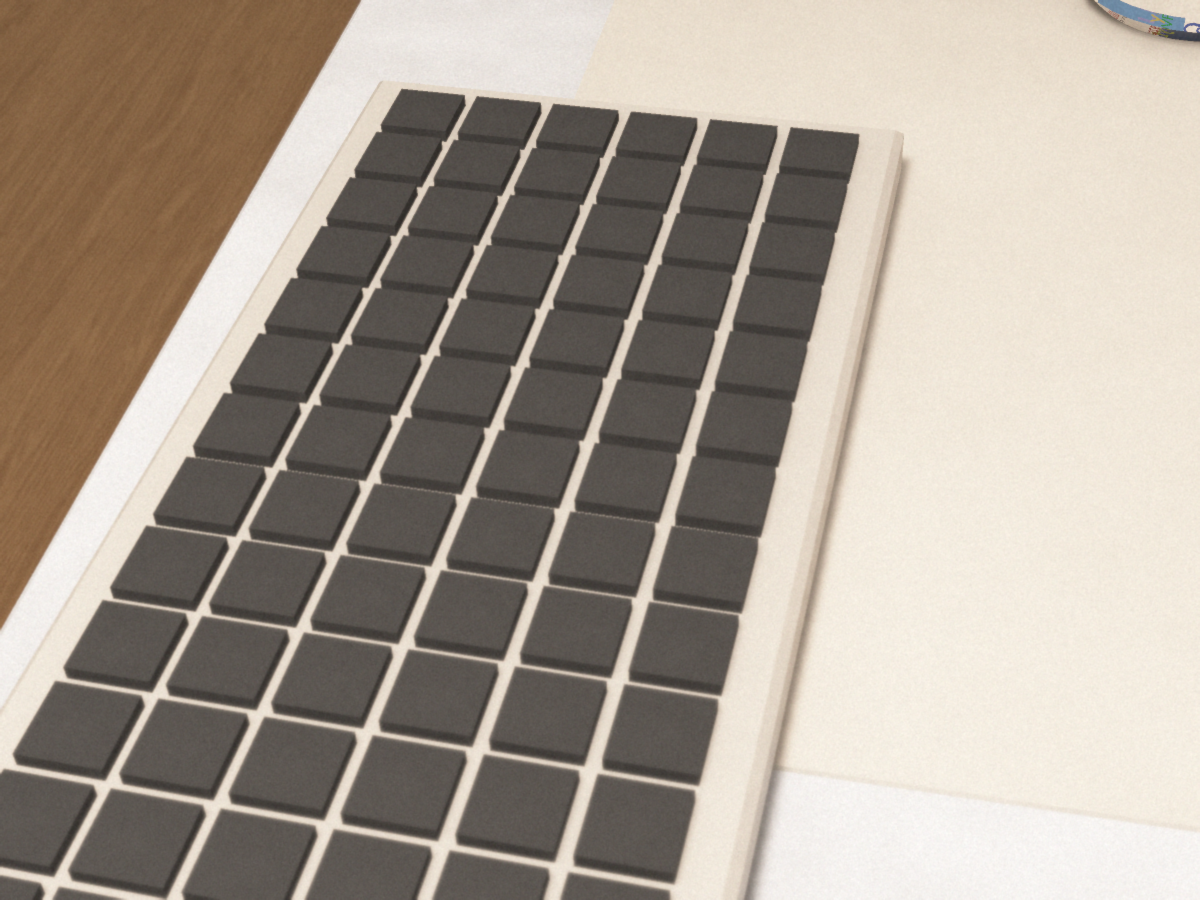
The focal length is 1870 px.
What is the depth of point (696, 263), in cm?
39.8
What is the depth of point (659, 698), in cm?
30.9
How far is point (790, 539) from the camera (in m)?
0.339
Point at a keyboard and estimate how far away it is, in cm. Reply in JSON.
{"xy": [472, 525], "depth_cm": 34.1}
